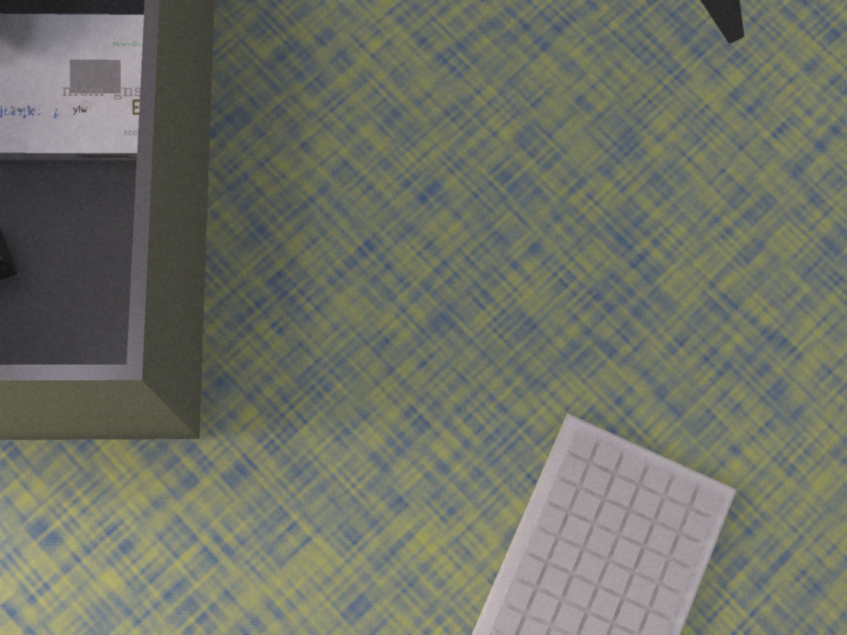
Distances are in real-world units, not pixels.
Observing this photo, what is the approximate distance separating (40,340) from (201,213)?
14.8 cm

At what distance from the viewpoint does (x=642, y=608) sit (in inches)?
33.29

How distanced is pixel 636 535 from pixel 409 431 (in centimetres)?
17.5

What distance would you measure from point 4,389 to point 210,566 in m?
0.231

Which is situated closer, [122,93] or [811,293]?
[122,93]

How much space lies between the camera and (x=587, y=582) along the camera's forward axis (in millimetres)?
849

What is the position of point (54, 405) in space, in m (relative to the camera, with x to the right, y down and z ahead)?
(-0.222, 0.053, 0.738)

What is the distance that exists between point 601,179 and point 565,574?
29.8cm

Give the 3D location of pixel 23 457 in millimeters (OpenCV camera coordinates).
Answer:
(-283, 99, 869)

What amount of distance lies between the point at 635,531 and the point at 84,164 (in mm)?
485

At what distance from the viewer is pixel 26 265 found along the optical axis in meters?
0.900

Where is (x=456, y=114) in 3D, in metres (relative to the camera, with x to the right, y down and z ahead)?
(0.026, -0.156, 0.944)

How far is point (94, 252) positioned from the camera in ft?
2.967

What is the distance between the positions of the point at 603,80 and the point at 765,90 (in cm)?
12.7

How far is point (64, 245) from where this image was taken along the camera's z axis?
905 millimetres

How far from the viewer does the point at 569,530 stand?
854 mm

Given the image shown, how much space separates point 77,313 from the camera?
89.3cm

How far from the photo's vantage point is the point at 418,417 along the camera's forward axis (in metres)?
0.886

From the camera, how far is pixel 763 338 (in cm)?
91.0

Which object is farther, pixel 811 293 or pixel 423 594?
pixel 811 293
